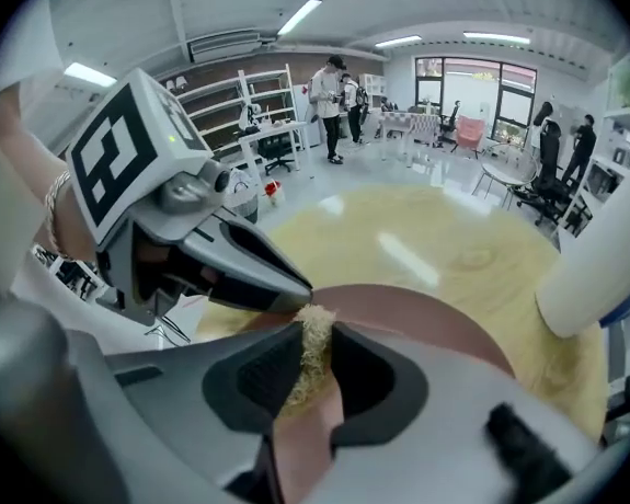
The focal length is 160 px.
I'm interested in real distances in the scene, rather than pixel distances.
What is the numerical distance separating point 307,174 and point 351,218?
2.60 m

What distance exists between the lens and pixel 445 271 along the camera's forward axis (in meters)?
0.17

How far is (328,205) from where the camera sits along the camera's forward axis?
0.30 m

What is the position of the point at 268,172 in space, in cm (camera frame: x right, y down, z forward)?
(-86.8, -147.9, 283.2)

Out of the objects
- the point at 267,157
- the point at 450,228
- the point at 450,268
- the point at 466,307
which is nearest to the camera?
the point at 466,307

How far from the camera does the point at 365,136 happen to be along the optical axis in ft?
13.15

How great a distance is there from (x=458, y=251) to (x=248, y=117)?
2952mm

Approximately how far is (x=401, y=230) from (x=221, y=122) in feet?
15.21

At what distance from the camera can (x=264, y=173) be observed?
281.7cm

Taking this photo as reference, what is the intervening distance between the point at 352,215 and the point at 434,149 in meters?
4.42

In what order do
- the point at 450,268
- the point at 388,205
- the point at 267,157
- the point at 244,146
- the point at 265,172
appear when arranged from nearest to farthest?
the point at 450,268, the point at 388,205, the point at 244,146, the point at 267,157, the point at 265,172

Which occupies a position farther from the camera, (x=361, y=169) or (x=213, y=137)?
(x=213, y=137)

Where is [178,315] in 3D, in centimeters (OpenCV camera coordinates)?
(-108.2, 51.2, 105.9)

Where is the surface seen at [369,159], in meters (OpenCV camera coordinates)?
(1.034, -1.742, 2.754)

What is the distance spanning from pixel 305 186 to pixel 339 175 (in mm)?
587

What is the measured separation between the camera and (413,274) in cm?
17.1

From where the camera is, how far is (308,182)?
235.0cm

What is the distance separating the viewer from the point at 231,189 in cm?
133.3

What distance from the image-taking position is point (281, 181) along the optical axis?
2.48 meters

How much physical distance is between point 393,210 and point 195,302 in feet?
4.77

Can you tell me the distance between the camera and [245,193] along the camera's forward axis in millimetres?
1363

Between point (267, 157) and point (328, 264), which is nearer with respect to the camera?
point (328, 264)

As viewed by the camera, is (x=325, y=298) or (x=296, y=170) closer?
(x=325, y=298)
